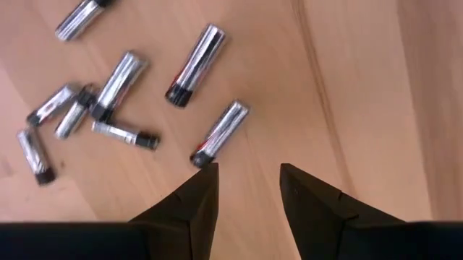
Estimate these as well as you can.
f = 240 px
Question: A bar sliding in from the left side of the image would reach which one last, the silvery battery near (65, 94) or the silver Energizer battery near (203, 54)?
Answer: The silver Energizer battery

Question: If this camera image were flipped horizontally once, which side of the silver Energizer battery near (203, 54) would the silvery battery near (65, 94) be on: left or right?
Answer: Right

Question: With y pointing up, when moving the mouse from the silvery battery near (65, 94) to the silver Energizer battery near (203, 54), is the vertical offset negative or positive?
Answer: Positive

